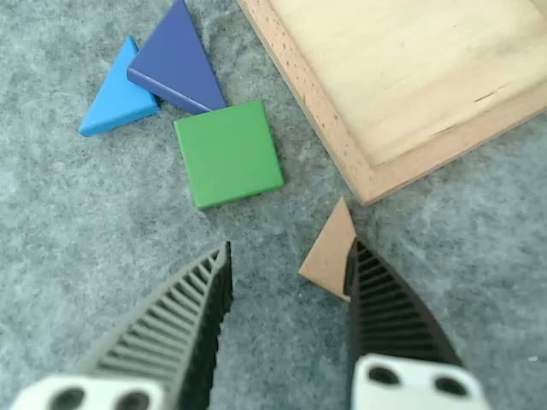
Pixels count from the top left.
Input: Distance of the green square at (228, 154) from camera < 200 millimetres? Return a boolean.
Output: True
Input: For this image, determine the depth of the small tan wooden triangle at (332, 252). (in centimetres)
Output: Its depth is about 13.0 centimetres.
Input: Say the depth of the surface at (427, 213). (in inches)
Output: The surface at (427, 213) sits about 5.5 inches away.
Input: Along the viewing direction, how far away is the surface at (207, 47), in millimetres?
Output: Its depth is about 159 millimetres.
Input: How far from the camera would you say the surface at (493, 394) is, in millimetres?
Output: 130 millimetres, roughly.
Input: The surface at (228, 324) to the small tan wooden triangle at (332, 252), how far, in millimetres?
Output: Looks like 45 millimetres.
